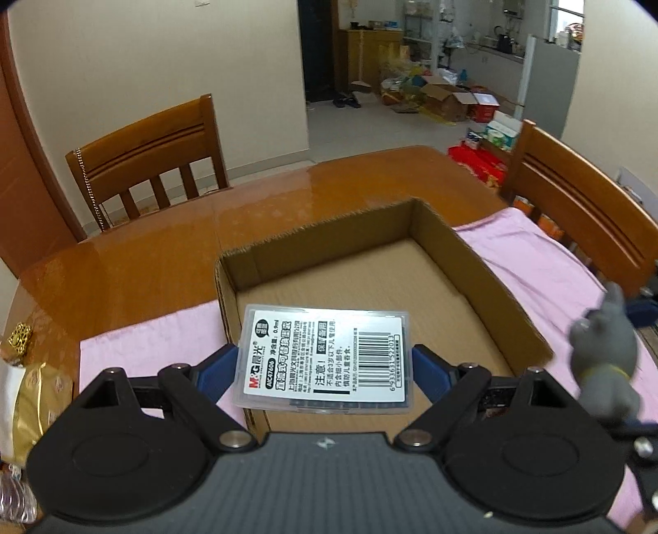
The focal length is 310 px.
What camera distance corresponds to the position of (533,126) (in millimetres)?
447

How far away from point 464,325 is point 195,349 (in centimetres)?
30.4

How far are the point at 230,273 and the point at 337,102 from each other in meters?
3.335

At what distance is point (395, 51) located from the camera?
2876mm

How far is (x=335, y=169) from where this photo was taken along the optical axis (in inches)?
22.39

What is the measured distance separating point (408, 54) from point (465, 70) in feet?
3.787

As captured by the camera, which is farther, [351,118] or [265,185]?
[351,118]

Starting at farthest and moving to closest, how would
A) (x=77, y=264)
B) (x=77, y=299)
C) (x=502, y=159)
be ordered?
(x=502, y=159)
(x=77, y=264)
(x=77, y=299)

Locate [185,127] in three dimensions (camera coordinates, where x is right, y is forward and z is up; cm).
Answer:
(-33.6, 62.0, 35.9)

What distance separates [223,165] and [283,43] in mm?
1374

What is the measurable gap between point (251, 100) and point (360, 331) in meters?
1.986

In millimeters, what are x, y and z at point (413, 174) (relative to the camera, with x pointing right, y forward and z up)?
(170, 552, 196)

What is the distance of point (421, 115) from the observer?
111.24 inches

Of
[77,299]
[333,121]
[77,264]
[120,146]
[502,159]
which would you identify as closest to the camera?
[77,299]

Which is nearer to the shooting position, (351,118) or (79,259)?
(79,259)

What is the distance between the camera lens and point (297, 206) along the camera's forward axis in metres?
0.490

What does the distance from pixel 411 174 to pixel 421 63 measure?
3705 mm

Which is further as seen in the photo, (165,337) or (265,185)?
(265,185)

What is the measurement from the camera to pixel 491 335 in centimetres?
30.1

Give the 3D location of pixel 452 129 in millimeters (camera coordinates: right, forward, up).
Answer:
(1244, 2575, 1443)

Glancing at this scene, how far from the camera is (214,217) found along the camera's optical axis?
484 mm

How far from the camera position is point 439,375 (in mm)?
113

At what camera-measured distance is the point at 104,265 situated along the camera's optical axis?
0.424 metres
